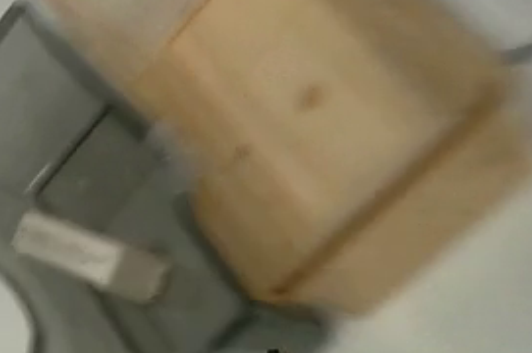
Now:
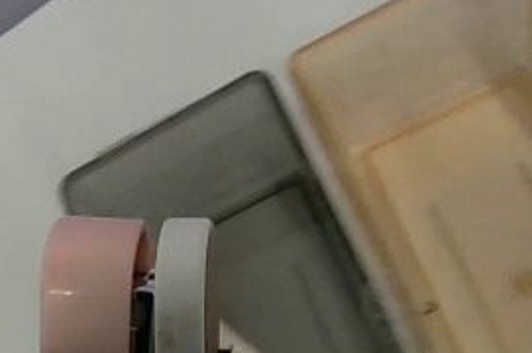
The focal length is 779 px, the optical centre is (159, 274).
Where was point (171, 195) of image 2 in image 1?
[13, 139]
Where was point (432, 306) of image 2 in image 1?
[243, 151]
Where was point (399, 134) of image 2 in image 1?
[189, 21]
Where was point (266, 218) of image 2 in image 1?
[107, 135]
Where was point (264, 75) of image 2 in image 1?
[19, 5]
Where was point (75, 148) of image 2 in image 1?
out of view
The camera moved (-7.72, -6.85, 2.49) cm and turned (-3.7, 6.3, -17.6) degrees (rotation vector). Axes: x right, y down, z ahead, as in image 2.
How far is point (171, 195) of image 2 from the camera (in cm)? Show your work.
In image 1: (13, 139)
Lens distortion: small
Corrected for the turn = (13, 139) rotated by (3.7, -6.3, 17.6) degrees = (-21, 30)
Parallax in x = -21 - 171 = -192 px
Pixels from centre = -21 - 159 = -180 px
Depth = (focal length × move right - pixels from centre × move ahead) / parallax = (779 × (-7.72) - (-180) × 2.49) / (-192) = (-6013.88 - (-448.2)) / (-192) = -5565.68 / (-192) = 29.0 cm
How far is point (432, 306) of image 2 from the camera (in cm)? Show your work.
In image 1: (243, 151)
Lens distortion: small
Corrected for the turn = (243, 151) rotated by (3.7, -6.3, 17.6) degrees = (200, 119)
Parallax in x = 200 - 432 = -232 px
Pixels from centre = 200 - 159 = 41 px
Depth = (focal length × move right - pixels from centre × move ahead) / parallax = (779 × (-7.72) - 41 × 2.49) / (-232) = (-6013.88 - 102.09) / (-232) = -6115.97 / (-232) = 26.4 cm
